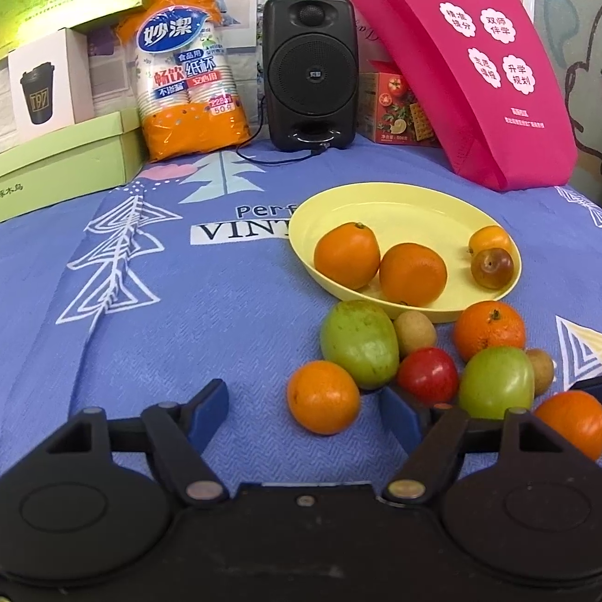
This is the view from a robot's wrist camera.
1. Range to the small round orange at column 323, row 398 in inches? A rough figure will do.
5
2. Which is nearer to the camera, would you say: the pale green cardboard box at column 78, row 159 or the red tomato at column 429, row 373?
red tomato
3. How wide is the small round orange at column 323, row 398 from the gripper's point of view in inches? A rough figure will do.
1
4. How much distance separates the camera from the black speaker in inches? A rough figure will do.
14
